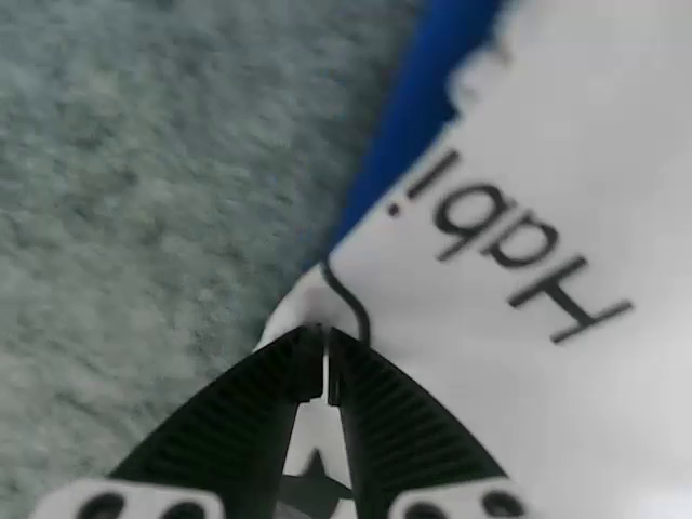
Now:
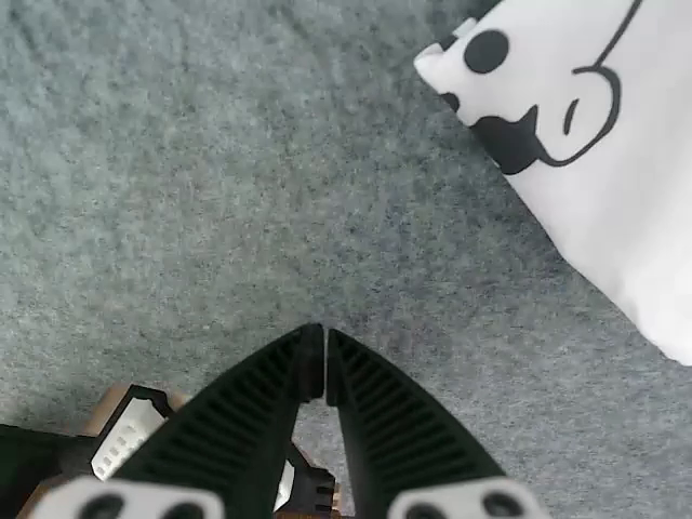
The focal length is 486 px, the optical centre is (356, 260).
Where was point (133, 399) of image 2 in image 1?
out of view
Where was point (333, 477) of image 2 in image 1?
out of view
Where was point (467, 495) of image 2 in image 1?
on the gripper
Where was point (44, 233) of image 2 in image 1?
out of view
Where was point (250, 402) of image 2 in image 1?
on the gripper
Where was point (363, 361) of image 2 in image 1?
on the gripper
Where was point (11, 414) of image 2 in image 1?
out of view
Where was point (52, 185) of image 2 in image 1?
out of view
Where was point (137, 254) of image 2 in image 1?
out of view
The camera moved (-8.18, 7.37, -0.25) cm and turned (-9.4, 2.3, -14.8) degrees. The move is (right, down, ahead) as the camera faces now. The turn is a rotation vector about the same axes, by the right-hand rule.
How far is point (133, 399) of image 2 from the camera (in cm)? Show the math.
Same point in image 1: out of view, so can't triangulate
Depth ≈ 25.7 cm
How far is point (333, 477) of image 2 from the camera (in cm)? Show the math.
Same point in image 1: out of view, so can't triangulate
Depth ≈ 28.0 cm
